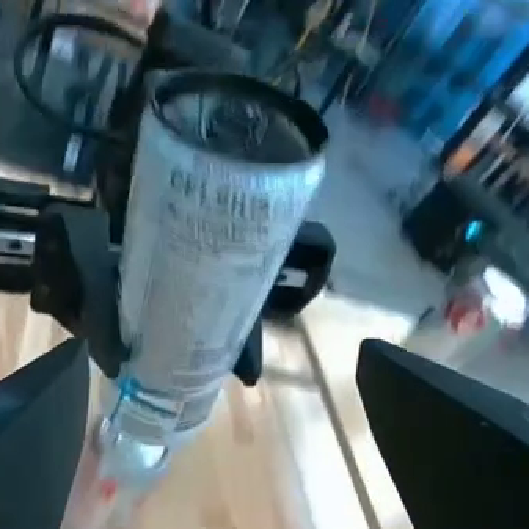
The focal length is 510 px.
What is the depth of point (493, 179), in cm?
359.8
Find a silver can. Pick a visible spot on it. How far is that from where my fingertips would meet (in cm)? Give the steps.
Where the fingertips would meet: at (239, 363), depth ~ 10.9 cm
Silver can: at (229, 162), depth ~ 12.9 cm
Ahead = object depth - fingertip depth = 12.9 - 10.9 = 2.0 cm
Right of the fingertips ~ 0.0 cm
Down from the fingertips ~ -4.7 cm
Straight-line distance = sqrt(ahead**2 + right**2 + down**2) = sqrt(2.0**2 + 0.0**2 + (-4.7)**2) = 5.1 cm
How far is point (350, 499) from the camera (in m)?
0.563
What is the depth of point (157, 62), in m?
0.294
